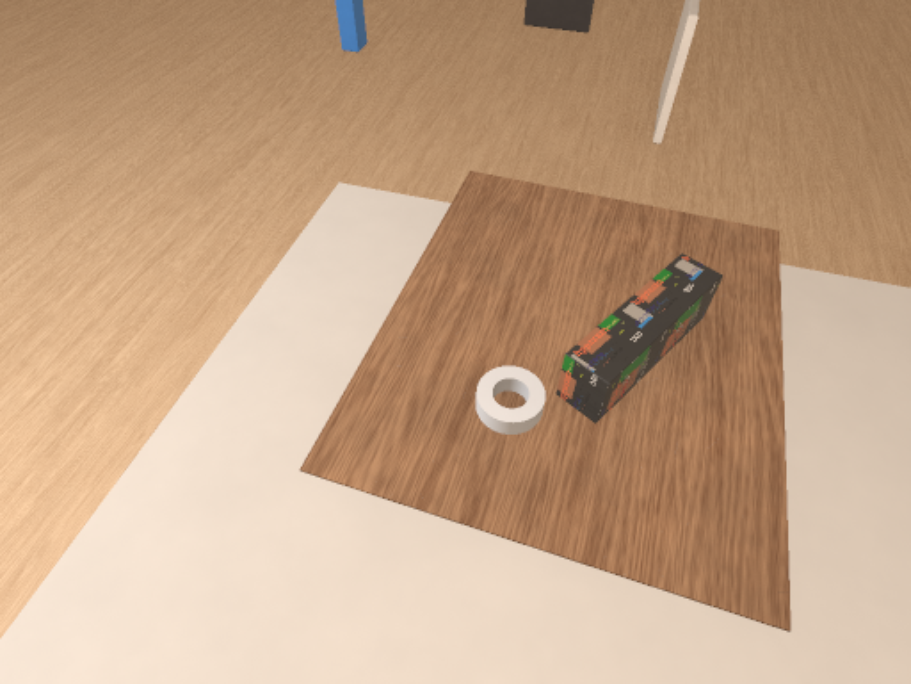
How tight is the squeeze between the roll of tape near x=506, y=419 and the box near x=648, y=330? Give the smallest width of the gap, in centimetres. Approximately 1.4 cm.
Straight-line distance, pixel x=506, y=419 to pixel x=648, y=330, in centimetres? Approximately 14.4 cm.
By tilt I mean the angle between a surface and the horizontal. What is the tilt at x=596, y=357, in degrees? Approximately 0 degrees.
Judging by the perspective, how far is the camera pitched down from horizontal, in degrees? Approximately 50 degrees.
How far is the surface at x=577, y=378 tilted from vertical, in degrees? Approximately 0 degrees.
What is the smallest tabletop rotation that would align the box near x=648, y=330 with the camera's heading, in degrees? Approximately 46 degrees.
